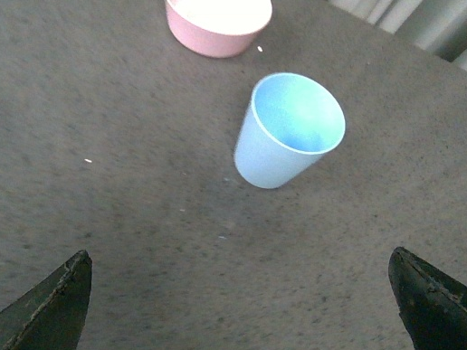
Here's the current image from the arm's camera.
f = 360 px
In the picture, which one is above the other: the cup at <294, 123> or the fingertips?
The cup at <294, 123>.
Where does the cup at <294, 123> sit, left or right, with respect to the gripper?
Right.
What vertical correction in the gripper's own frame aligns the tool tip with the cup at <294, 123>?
4.9 cm down.
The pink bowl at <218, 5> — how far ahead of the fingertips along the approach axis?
41.5 cm.
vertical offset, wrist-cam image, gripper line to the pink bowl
3.2 cm up.
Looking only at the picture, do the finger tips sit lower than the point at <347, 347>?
No.
